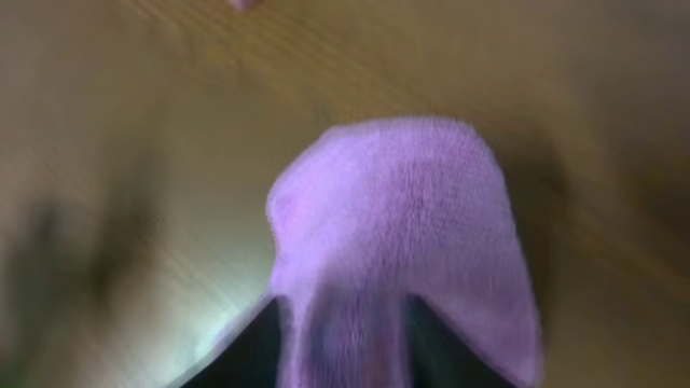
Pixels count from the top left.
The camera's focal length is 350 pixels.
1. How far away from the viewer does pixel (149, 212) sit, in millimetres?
310 mm
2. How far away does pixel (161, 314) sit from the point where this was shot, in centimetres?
28.4 cm
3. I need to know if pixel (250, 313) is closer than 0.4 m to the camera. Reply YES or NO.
YES
